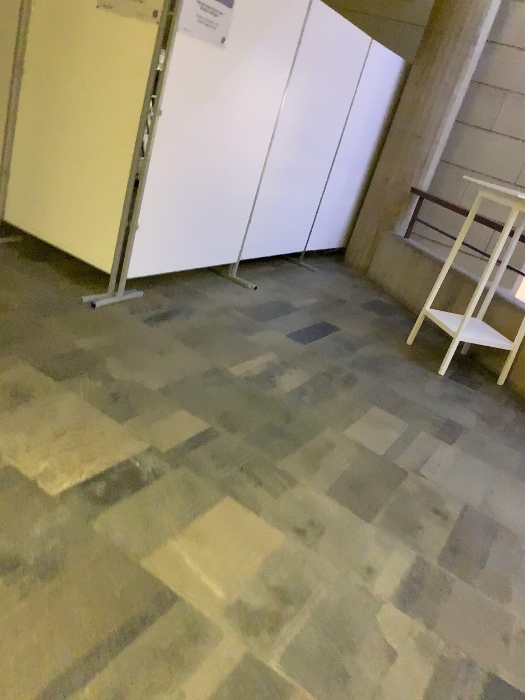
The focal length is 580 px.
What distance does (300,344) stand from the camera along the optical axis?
140 inches

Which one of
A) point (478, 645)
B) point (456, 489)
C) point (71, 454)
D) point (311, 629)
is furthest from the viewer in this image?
point (456, 489)

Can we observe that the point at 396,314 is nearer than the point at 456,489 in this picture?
No

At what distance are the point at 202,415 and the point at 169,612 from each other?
1.04 m

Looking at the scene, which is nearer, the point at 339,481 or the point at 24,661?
the point at 24,661

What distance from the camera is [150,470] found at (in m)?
2.03

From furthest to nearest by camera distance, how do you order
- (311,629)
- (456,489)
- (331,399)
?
(331,399) > (456,489) > (311,629)

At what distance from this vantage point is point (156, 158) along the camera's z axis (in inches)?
121

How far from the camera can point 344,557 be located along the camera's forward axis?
1.90 m

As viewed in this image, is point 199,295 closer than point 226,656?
No

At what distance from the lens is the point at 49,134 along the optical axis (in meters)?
3.34

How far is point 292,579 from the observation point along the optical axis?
1.74m

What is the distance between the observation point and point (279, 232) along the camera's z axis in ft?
15.7

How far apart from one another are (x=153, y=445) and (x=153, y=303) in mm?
1455

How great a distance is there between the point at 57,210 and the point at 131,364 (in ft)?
4.25

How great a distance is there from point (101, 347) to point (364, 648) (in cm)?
177

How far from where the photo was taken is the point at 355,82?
15.7 feet

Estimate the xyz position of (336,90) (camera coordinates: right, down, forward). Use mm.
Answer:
(588, -1984, 4566)

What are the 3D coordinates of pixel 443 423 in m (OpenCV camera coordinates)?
(0.97, 0.43, 3.10)

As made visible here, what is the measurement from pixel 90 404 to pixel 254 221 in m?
2.45

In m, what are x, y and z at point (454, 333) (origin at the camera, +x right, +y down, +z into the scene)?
(1.28, -0.06, 3.87)

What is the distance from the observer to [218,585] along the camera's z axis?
1.65 meters

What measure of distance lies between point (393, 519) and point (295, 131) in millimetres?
3093
